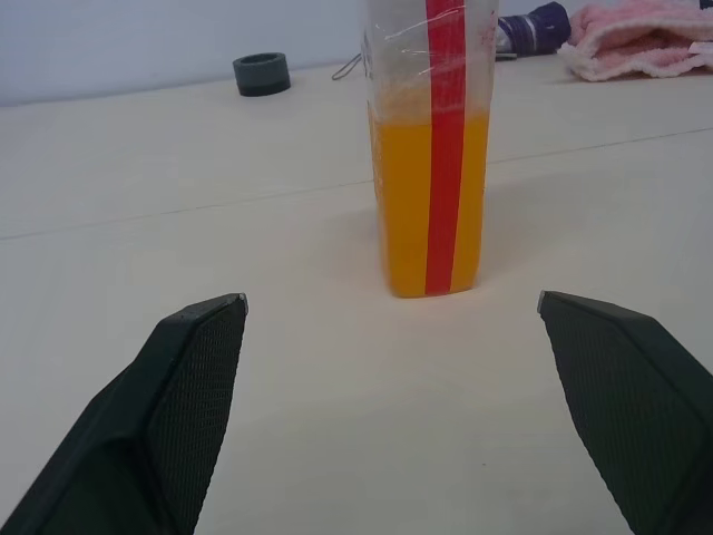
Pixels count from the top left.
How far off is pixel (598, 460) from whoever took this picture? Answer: 8 centimeters.
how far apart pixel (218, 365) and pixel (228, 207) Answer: 22 centimeters.
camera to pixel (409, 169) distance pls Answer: 17 centimeters.
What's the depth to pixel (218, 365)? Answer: 8 centimeters.
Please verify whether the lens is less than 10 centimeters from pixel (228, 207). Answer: No.
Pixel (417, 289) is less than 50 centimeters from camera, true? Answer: Yes.
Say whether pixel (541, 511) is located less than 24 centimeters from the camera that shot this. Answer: Yes.
